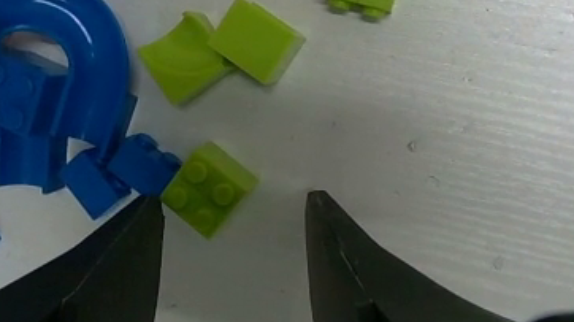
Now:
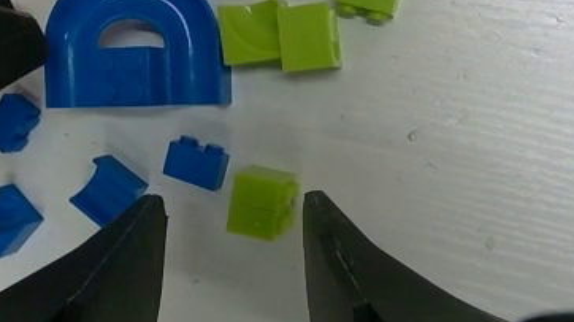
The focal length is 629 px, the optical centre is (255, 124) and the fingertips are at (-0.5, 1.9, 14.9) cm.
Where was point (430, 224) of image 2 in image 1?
[432, 242]
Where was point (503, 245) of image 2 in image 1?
[512, 264]
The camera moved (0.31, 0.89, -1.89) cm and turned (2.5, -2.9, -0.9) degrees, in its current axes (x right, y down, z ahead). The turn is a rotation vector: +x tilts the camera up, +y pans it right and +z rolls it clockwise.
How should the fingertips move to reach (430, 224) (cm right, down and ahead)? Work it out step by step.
Match in image 1: (432, 242)
Lens distortion: small
Without the rotation = (432, 242) rotated by (-2.5, 2.9, 0.9) degrees = (467, 276)
Shift in y = 276 - 224 = 52 px
Pixels from centre = 276 - 124 = 152 px
Depth = (focal length * move down - pixels from centre * move ahead) / shift = (629 * 0.89 - 152 * (-1.89)) / 52 = (559.81 - (-287.28)) / 52 = 847.09 / 52 = 16.3 cm
Right of the camera = (x - centre x) * depth / focal length = (430 - 255) * 16.3 / 629 = 4.5 cm
Down from the camera = (y - centre y) * depth / focal length = (224 - 124) * 16.3 / 629 = 2.6 cm
From the fingertips = (right, down, depth) - fingertips = (4.5, 2.6, 16.3) - (-0.5, 1.9, 14.9) = (5.0, 0.7, 1.4) cm
Between the fingers? no
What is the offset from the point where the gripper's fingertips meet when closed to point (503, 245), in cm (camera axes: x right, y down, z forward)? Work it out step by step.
Match in image 1: (512, 264)
Lens distortion: small
Without the rotation = (512, 264) rotated by (-2.5, 2.9, 0.9) degrees = (551, 301)
Shift in y = 301 - 245 = 56 px
Pixels from centre = 301 - 124 = 177 px
Depth = (focal length * move down - pixels from centre * move ahead) / shift = (629 * 0.89 - 177 * (-1.89)) / 56 = (559.81 - (-334.53)) / 56 = 894.34 / 56 = 16.0 cm
Right of the camera = (x - centre x) * depth / focal length = (503 - 255) * 16.0 / 629 = 6.3 cm
Down from the camera = (y - centre y) * depth / focal length = (245 - 124) * 16.0 / 629 = 3.1 cm
From the fingertips = (right, down, depth) - fingertips = (6.3, 3.1, 16.0) - (-0.5, 1.9, 14.9) = (6.8, 1.2, 1.1) cm
Between the fingers? no
